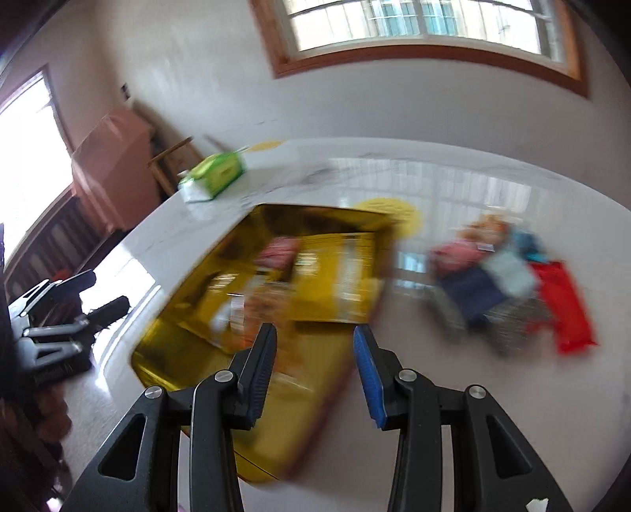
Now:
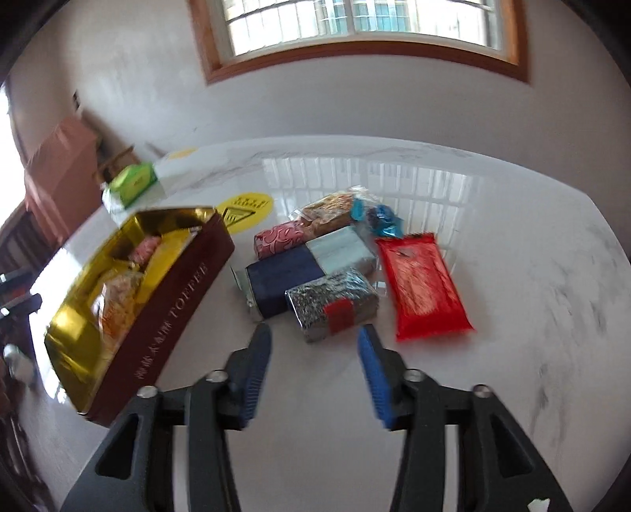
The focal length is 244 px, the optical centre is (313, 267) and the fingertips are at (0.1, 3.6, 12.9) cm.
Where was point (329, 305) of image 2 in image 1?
[529, 327]
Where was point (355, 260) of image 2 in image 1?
[530, 284]
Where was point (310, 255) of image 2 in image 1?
[487, 276]
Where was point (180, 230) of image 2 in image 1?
[328, 235]
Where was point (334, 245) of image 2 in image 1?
[508, 268]
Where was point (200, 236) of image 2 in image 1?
[376, 246]
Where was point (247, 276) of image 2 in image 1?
[444, 295]
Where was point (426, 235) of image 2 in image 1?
[559, 262]
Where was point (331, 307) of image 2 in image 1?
[530, 329]
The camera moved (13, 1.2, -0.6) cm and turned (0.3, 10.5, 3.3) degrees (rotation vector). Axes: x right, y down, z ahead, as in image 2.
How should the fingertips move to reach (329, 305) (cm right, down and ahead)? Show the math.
Same point in image 1: (529, 327)
Lens distortion: too large to triangulate
Estimated depth ≈ 16.2 cm
Right of the camera = (x − centre x) × depth / focal length = (329 − 313) × 16.2 / 244 = 1.1 cm
Down from the camera = (y − centre y) × depth / focal length = (305 − 267) × 16.2 / 244 = 2.5 cm
From the fingertips = (right, down, depth) − fingertips = (1.1, 2.5, 16.2) − (0.1, 3.6, 12.9) = (1.0, -1.1, 3.3) cm
Between the fingers? no
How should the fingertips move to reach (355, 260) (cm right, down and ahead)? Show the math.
Same point in image 1: (530, 284)
Lens distortion: too large to triangulate
Estimated depth ≈ 19.7 cm
Right of the camera = (x − centre x) × depth / focal length = (355 − 313) × 19.7 / 244 = 3.4 cm
Down from the camera = (y − centre y) × depth / focal length = (260 − 267) × 19.7 / 244 = -0.6 cm
From the fingertips = (right, down, depth) − fingertips = (3.4, -0.6, 19.7) − (0.1, 3.6, 12.9) = (3.3, -4.2, 6.8) cm
Between the fingers? no
